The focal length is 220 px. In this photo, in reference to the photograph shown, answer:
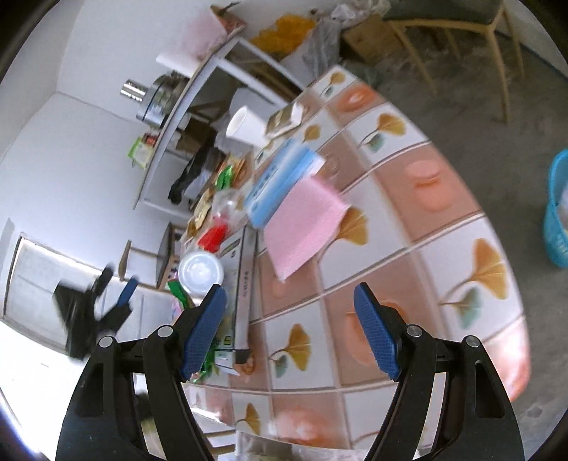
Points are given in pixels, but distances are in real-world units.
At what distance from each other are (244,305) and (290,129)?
316 mm

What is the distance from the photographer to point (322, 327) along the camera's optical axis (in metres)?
0.194

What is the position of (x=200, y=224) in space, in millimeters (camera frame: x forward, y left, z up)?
(575, 250, 25)

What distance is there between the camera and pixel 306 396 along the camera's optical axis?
0.172 metres

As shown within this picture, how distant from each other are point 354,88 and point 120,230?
2.073 m

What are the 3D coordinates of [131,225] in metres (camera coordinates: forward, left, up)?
(1.629, 1.453, 0.068)

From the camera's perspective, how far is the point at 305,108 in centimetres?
37.0

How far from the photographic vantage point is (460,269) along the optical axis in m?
0.123

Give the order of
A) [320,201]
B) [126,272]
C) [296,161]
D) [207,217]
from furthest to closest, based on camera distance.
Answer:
1. [126,272]
2. [207,217]
3. [296,161]
4. [320,201]

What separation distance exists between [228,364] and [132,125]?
9.236ft

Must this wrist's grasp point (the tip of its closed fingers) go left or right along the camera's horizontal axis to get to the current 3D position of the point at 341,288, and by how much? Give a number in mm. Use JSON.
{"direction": "right", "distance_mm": 47}

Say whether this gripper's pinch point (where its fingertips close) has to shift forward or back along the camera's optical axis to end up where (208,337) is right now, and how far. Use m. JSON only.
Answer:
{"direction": "back", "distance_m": 0.046}

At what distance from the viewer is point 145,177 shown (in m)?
1.054

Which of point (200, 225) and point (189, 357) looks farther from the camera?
point (200, 225)

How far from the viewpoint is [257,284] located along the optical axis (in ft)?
0.966

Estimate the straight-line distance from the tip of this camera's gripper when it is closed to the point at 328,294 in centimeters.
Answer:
8.5

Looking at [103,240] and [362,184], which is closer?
[362,184]

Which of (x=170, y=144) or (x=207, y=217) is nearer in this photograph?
(x=207, y=217)

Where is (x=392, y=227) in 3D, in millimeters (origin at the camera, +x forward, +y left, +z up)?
(176, -89, 5)

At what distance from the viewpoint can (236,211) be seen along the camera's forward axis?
16.83 inches

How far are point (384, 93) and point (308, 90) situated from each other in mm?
708

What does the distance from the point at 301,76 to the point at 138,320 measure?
2.393m

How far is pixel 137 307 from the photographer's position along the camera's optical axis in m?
1.583

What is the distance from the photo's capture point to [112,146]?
1626mm

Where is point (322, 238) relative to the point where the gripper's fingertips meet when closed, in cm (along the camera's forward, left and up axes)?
(8.2, -3.0, 3.2)

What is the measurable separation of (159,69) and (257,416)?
2.438m

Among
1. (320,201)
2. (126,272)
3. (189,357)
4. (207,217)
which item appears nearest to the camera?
(189,357)
